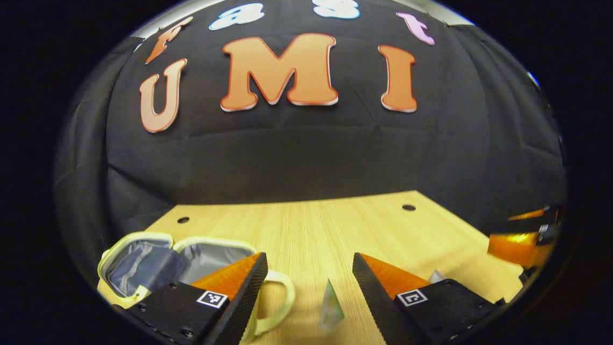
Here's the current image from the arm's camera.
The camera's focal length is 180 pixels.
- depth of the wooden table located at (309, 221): 54.3cm
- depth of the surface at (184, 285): 6.0cm
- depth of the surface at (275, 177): 63.0cm
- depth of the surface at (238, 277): 9.1cm
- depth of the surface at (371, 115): 55.1cm
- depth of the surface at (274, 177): 62.8cm
